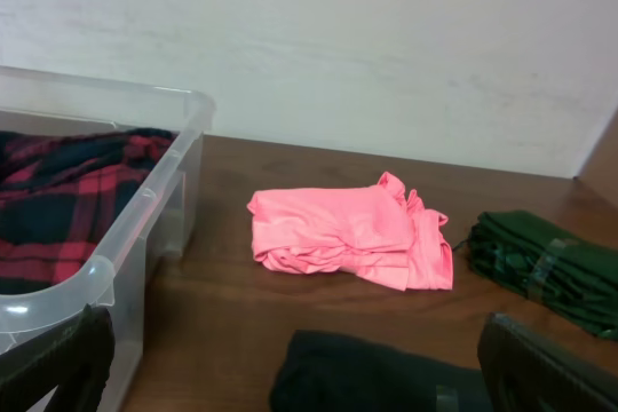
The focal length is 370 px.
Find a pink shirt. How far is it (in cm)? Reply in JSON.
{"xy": [358, 230], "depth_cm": 35.9}
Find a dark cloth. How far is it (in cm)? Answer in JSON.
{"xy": [342, 373], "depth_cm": 25.0}
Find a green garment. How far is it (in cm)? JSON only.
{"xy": [600, 284], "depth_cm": 32.9}
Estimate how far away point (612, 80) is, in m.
0.573
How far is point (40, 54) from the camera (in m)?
0.537
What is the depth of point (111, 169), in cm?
26.2
